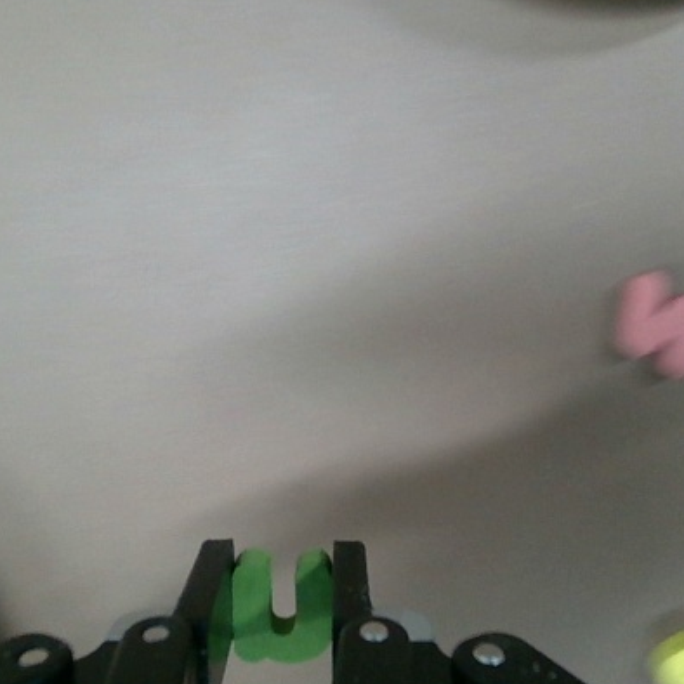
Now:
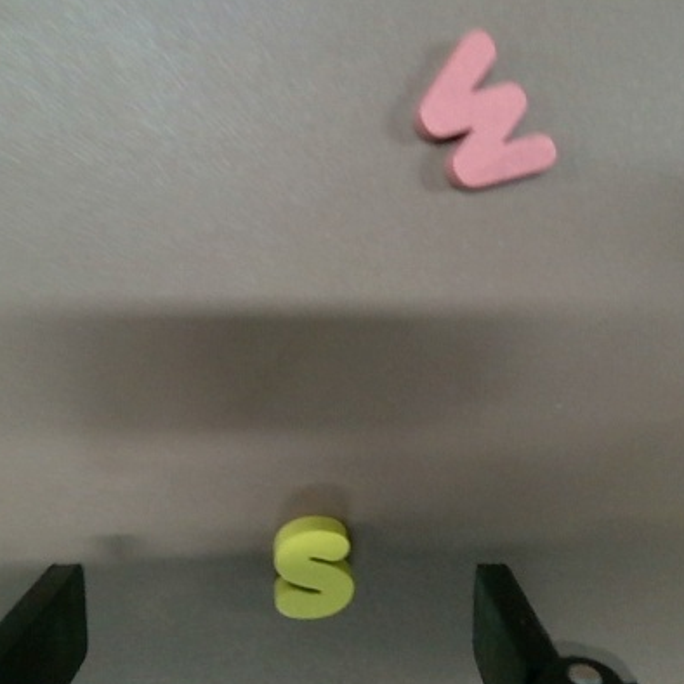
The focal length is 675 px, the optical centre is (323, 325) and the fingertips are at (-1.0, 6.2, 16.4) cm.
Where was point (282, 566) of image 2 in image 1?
[680, 673]
